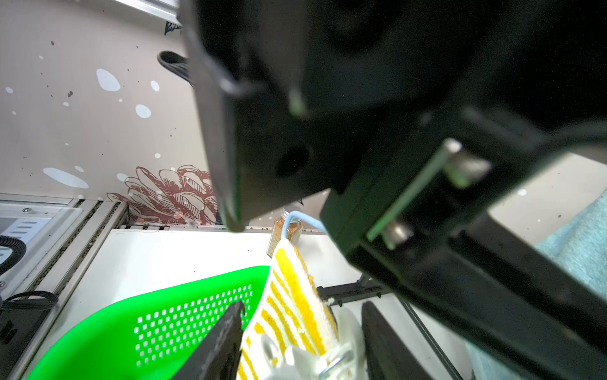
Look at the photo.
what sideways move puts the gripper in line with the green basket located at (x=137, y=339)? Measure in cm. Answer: Left 18.4cm
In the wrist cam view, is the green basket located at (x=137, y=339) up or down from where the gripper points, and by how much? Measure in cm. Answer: Down 15.9cm
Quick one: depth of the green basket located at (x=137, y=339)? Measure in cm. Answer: Roughly 23.7cm
